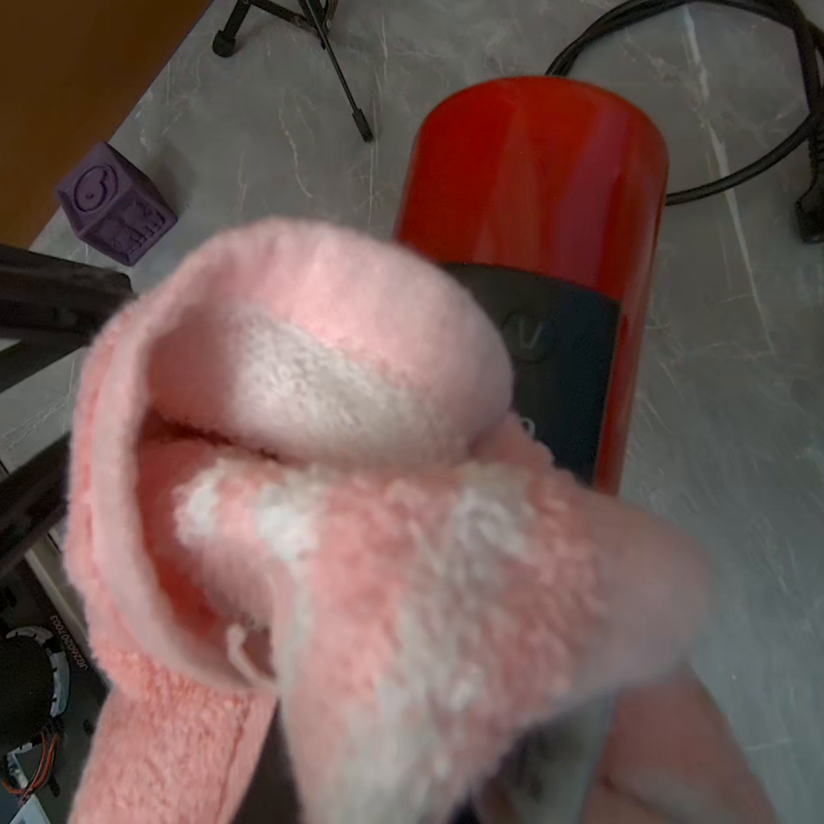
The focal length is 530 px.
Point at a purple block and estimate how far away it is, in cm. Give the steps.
Location: (114, 204)
Opposite edges: (82, 239), (144, 174)
Size in the image = sqrt((144 - 82)**2 + (239 - 174)**2) = 90 px
True size ~ 6.3 cm
Depth = focal length * true size / size in the image = 530 * 6.3 / 90 = 37.1 cm
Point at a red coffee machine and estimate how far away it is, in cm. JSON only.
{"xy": [540, 158], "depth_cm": 14.1}
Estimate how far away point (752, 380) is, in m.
0.282
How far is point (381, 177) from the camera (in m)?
0.381
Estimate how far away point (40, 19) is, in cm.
41.7
